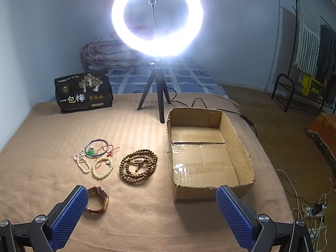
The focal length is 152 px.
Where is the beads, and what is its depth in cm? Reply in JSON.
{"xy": [138, 166], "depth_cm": 35.3}
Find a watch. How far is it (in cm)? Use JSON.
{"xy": [97, 199], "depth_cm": 29.1}
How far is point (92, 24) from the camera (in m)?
1.094
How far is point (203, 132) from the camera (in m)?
0.434
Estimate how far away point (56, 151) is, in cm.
39.7
